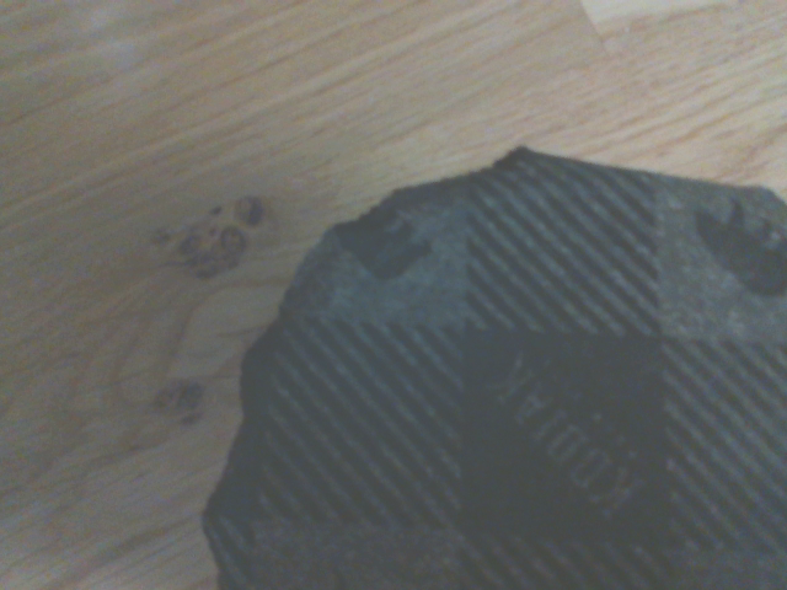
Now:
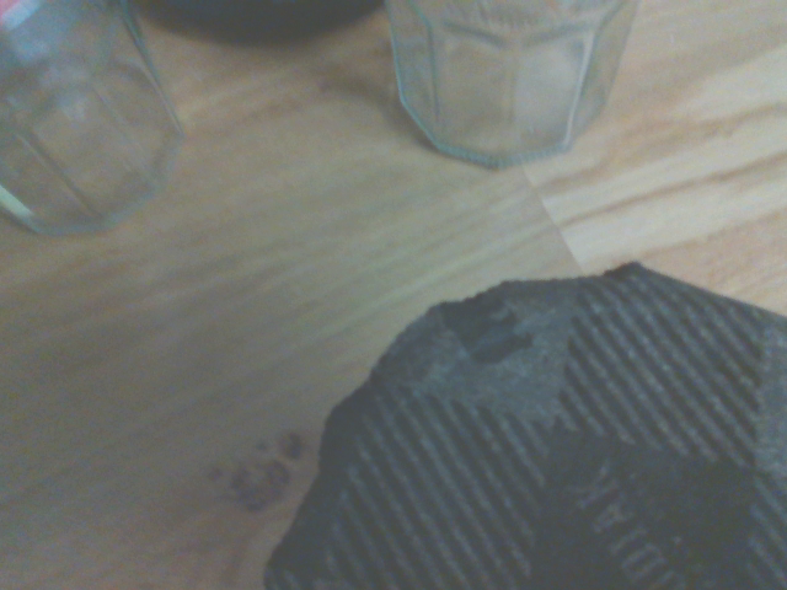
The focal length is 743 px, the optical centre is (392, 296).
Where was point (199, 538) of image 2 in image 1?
[141, 305]
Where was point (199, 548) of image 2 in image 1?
[140, 315]
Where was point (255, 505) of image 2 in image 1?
[206, 274]
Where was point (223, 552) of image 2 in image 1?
[167, 321]
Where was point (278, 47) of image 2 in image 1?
out of view
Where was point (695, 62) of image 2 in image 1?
out of view
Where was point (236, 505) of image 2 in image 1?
[184, 272]
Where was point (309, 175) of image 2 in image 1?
out of view
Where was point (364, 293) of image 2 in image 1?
[343, 47]
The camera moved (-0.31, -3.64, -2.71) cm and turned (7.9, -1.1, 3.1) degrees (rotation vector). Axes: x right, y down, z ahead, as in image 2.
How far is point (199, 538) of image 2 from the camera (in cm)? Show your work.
In image 1: (141, 305)
Lens distortion: small
With the camera's turn undone = (141, 305) rotated by (-7.9, 1.1, -3.1) degrees = (157, 421)
Shift in y = 421 - 538 = -117 px
Pixels from centre = 421 - 296 = 125 px
Depth = (focal length × move down - pixels from centre × move ahead) / shift = (743 × (-3.64) - 125 × (-2.71)) / (-117) = (-2704.52 - (-338.75)) / (-117) = -2365.77 / (-117) = 20.2 cm
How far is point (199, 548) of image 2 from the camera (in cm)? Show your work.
In image 1: (140, 315)
Lens distortion: small
With the camera's turn undone = (140, 315) rotated by (-7.9, 1.1, -3.1) degrees = (157, 431)
Shift in y = 431 - 548 = -117 px
Pixels from centre = 431 - 296 = 135 px
Depth = (focal length × move down - pixels from centre × move ahead) / shift = (743 × (-3.64) - 135 × (-2.71)) / (-117) = (-2704.52 - (-365.85)) / (-117) = -2338.67 / (-117) = 20.0 cm
